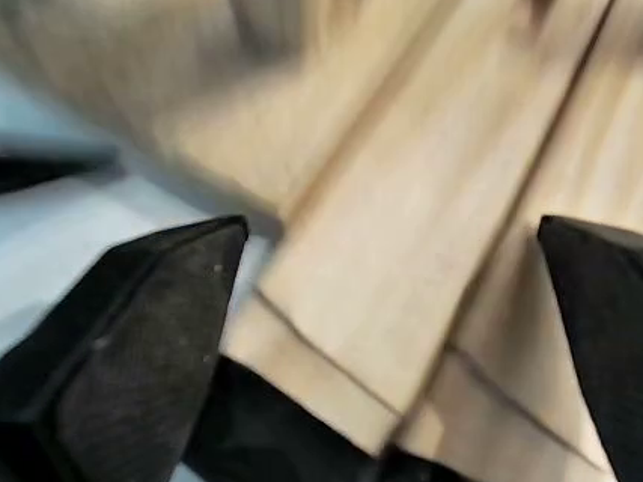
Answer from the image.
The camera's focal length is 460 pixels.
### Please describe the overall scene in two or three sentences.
The photo is a blurry close-up of light-coloured wooden pieces lying side by side, with dark lines running along and across them. Two black gripper fingers enter from the lower left and the right. A pale bluish-white area is visible on the left.

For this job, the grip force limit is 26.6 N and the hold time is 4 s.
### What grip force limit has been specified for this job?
26.6 N

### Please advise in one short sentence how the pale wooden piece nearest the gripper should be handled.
Close the jaws gently and evenly on it so that the wood is not dented.

### Pixel column 107, row 253 is how far from the camera?
about 7.2 cm

### Distance of the planks located at column 387, row 270 from the lens?
about 9.4 cm

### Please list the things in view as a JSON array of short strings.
["light wooden pieces", "black gripper fingers", "pale bluish-white surface", "dark object at the left edge"]

